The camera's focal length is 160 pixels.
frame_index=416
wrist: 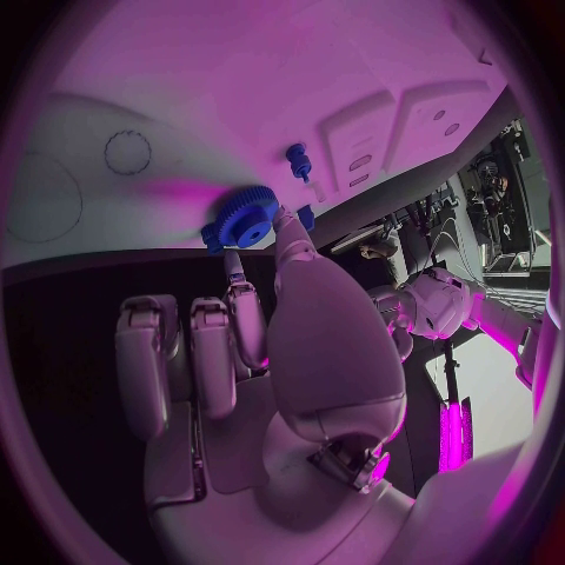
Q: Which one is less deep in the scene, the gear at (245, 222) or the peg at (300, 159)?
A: the peg
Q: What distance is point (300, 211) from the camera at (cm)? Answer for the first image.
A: 19.6 cm
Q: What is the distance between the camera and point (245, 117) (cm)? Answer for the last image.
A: 6.1 cm
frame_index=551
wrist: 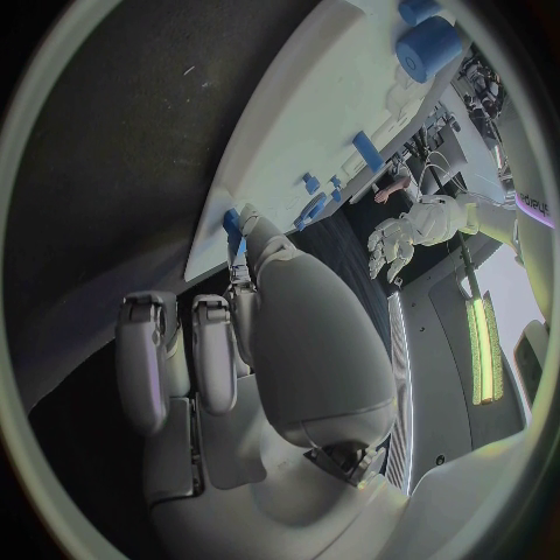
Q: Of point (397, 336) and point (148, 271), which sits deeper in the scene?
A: point (397, 336)
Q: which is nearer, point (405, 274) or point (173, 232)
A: point (173, 232)
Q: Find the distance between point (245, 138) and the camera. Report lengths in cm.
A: 7.0 cm
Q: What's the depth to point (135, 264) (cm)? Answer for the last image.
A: 8.9 cm
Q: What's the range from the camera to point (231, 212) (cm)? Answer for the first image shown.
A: 11.3 cm
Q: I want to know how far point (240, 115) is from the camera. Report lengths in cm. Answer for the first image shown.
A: 5.9 cm
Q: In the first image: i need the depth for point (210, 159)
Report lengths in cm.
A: 7.6 cm
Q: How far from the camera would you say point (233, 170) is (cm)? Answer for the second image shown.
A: 8.1 cm
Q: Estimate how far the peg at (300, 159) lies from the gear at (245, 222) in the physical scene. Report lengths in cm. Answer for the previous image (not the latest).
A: 5.7 cm
